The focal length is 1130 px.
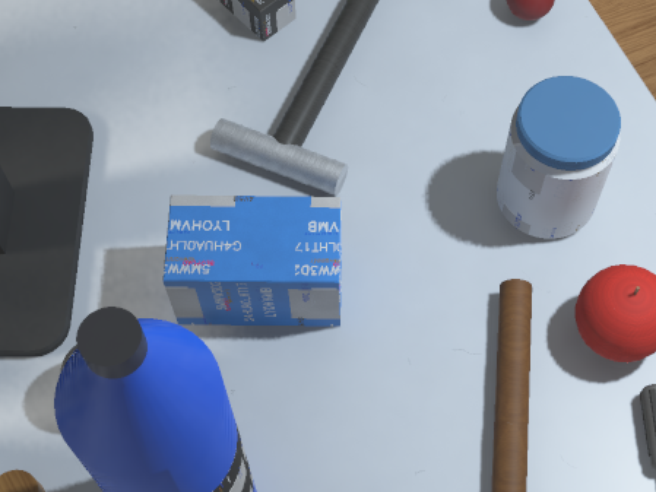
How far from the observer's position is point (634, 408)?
0.826 metres

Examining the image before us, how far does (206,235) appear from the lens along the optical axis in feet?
2.668

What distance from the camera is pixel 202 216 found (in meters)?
0.820

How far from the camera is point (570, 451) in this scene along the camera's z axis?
31.95 inches

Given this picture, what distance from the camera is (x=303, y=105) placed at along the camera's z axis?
927 mm

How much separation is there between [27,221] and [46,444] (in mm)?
183

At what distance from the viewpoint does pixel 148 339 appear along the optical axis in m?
0.550

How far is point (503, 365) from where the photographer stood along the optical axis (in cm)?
82.0

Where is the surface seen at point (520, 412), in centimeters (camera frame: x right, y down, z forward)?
(13.9, 12.0, 80.1)

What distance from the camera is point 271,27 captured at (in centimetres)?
98.0

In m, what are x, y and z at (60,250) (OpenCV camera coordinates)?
(-0.207, 0.004, 0.887)

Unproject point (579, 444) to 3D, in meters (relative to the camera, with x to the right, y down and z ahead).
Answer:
(0.184, 0.146, 0.814)

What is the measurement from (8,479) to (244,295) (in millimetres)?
208

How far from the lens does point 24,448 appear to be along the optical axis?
32.42 inches
